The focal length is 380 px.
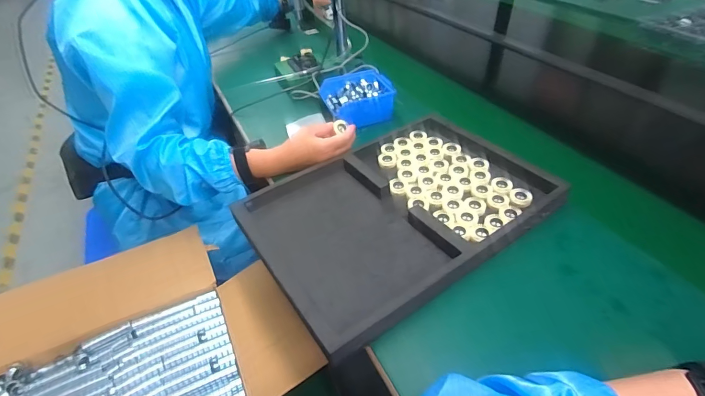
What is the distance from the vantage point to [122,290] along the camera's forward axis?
25.21 inches

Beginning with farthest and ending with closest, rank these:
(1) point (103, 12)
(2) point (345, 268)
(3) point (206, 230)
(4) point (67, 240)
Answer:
(4) point (67, 240), (3) point (206, 230), (1) point (103, 12), (2) point (345, 268)

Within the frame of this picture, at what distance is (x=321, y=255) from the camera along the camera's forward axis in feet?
1.666

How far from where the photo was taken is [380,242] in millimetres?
531

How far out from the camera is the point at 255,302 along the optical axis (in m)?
0.591

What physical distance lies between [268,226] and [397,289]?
0.198m

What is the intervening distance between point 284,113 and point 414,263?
48.5 centimetres

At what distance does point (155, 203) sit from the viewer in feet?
2.510

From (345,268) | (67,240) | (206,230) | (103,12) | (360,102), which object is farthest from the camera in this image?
(67,240)

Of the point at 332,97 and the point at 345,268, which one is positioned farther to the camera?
the point at 332,97

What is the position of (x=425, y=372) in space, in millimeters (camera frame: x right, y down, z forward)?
(81, 194, 426)

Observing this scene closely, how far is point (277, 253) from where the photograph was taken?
0.494m

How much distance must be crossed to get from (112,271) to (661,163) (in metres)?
1.310

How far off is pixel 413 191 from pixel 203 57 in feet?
1.772

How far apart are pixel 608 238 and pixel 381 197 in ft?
1.024

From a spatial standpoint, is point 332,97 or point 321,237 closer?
point 321,237

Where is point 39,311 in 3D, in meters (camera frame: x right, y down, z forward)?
(-0.489, 0.177, 0.599)

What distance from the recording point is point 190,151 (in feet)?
1.990

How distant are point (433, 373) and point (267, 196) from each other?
336mm

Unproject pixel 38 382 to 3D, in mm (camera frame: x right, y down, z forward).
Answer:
(-457, 269, 557)

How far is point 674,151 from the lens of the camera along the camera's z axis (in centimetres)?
97.5

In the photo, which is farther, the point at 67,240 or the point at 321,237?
the point at 67,240

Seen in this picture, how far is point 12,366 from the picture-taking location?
0.548 m
